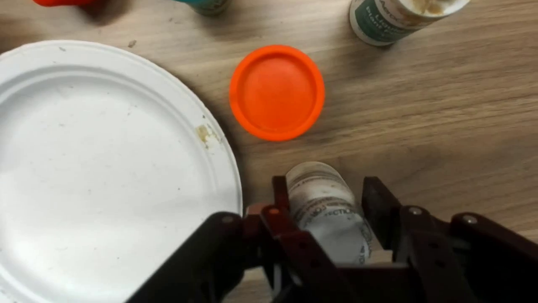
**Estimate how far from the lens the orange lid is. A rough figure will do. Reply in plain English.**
Its depth is about 17 centimetres.

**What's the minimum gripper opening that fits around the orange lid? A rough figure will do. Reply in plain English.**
I'd say 5 centimetres.

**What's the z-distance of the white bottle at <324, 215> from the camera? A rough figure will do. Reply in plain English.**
Roughly 15 centimetres.

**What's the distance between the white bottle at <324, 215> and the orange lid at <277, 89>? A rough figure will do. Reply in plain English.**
Roughly 7 centimetres in a straight line.

